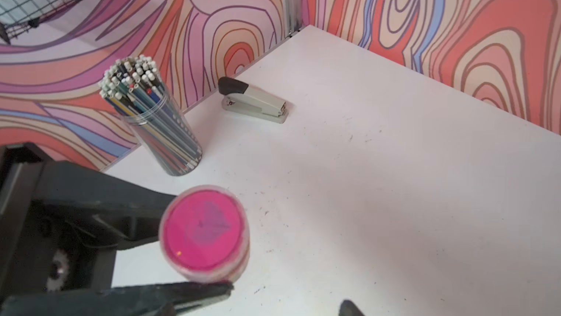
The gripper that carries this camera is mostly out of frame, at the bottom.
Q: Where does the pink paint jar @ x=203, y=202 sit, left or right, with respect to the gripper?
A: left
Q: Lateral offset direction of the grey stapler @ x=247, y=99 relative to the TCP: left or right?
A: left
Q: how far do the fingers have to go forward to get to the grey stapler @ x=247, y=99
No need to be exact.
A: 17 in
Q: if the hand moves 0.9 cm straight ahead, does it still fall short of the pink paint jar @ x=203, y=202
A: yes
